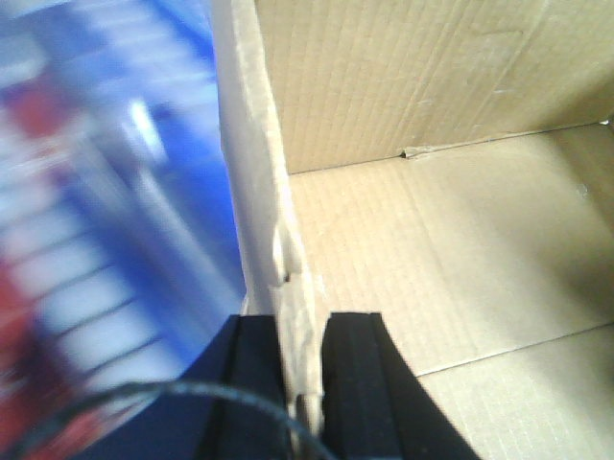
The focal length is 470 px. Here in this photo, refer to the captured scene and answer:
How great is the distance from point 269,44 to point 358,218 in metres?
0.132

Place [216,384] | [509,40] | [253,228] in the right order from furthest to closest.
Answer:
[509,40] > [253,228] > [216,384]

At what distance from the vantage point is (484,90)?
308mm

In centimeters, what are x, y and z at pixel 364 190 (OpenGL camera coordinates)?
(4.8, 1.4, -33.2)

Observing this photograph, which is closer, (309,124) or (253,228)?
(253,228)

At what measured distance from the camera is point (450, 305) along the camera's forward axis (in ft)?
0.980

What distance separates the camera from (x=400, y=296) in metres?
0.296

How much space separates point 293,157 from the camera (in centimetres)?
32.9

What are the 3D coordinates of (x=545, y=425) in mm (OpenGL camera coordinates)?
(143, -123, -274)

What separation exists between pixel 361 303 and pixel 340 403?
227 mm

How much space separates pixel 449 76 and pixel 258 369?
254mm

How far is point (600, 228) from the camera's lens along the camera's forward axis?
0.346 meters

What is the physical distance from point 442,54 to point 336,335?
226mm

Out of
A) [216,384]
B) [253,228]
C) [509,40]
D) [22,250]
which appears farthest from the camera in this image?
[22,250]

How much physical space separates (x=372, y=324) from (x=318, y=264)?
0.675 ft

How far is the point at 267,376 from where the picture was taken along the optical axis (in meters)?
0.082

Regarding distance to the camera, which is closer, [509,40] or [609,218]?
[509,40]

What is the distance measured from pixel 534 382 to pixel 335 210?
0.519 feet

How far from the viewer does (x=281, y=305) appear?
3.47 inches

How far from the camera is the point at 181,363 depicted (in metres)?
0.304

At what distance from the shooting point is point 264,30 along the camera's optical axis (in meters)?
0.227

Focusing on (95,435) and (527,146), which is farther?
(527,146)

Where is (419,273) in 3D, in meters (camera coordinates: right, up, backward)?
(0.080, -0.040, -0.304)
